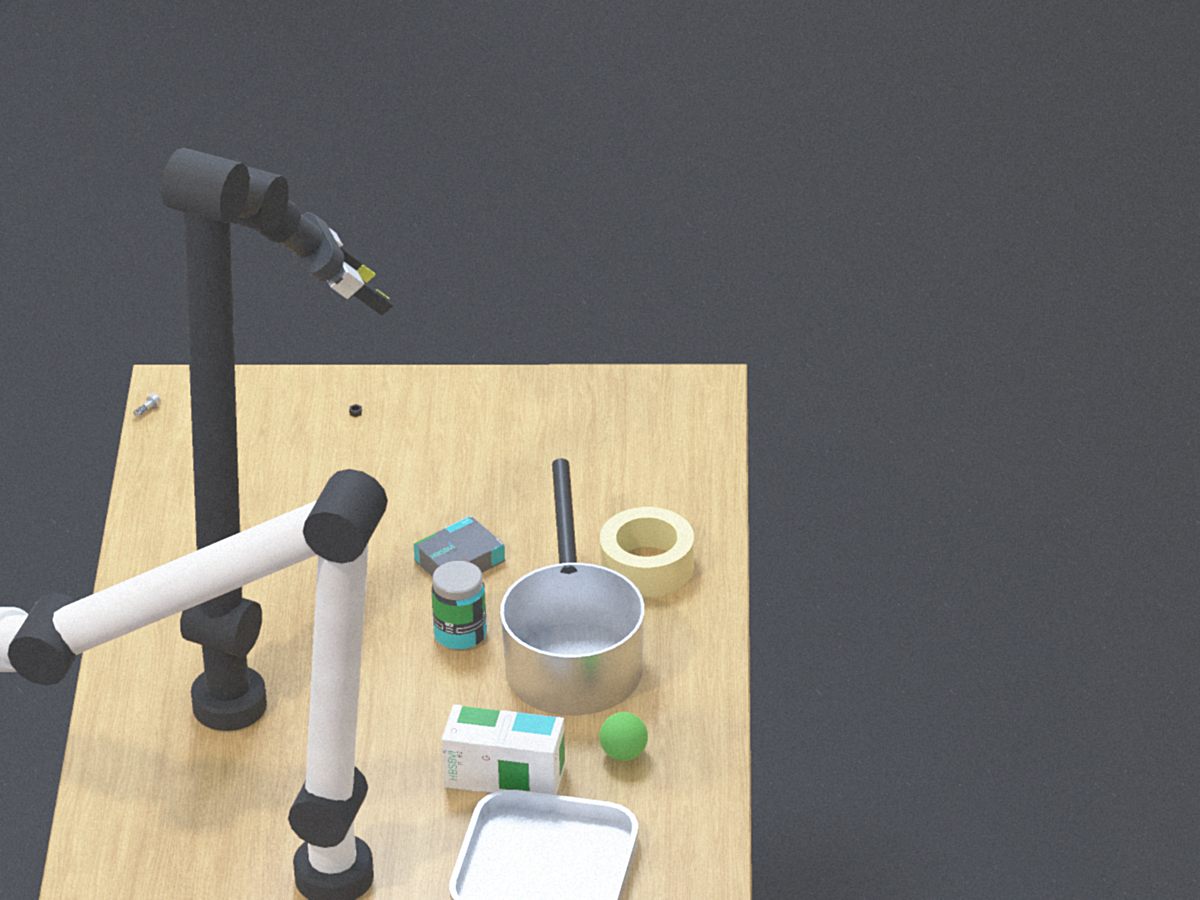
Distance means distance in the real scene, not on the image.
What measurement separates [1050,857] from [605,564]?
3.346ft

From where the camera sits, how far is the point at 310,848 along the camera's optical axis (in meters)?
4.729

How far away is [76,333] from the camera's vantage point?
22.413 feet

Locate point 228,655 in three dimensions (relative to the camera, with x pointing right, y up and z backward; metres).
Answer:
(-0.433, -0.240, -4.921)

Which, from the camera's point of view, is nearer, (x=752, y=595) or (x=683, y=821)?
(x=683, y=821)

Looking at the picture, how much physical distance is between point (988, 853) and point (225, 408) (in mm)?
1600

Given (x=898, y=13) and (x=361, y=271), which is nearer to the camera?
(x=361, y=271)

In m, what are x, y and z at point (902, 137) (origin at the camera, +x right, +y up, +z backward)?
(0.518, 0.535, -7.225)

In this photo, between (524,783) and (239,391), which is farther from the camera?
(239,391)

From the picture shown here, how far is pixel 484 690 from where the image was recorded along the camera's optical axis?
502.2cm

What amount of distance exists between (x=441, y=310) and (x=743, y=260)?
0.510 meters

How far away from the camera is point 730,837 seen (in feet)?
15.809

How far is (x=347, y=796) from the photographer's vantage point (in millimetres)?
4674

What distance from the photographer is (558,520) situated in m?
5.104

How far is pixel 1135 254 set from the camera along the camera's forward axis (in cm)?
694.8

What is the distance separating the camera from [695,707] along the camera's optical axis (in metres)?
4.992

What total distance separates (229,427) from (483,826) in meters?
0.545
